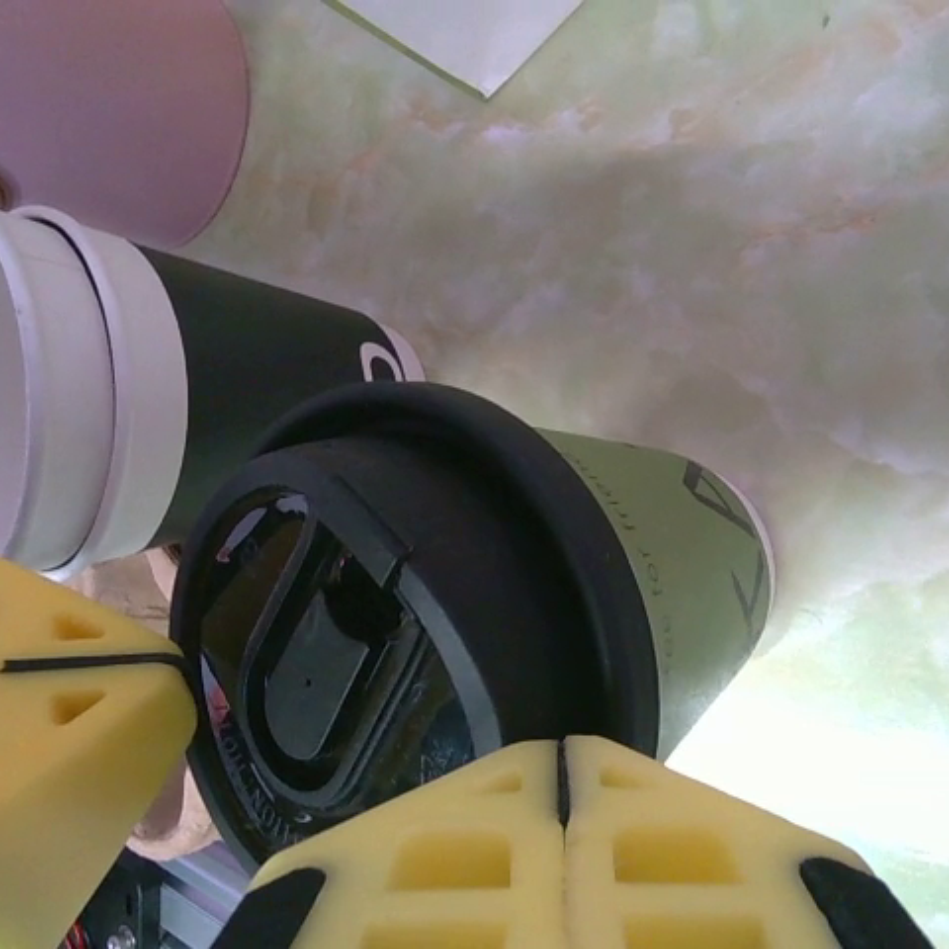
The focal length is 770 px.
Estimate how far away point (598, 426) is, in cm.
22.2
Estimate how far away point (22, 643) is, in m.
0.099
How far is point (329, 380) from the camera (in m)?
0.213
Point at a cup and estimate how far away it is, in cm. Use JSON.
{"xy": [95, 376], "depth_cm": 15.4}
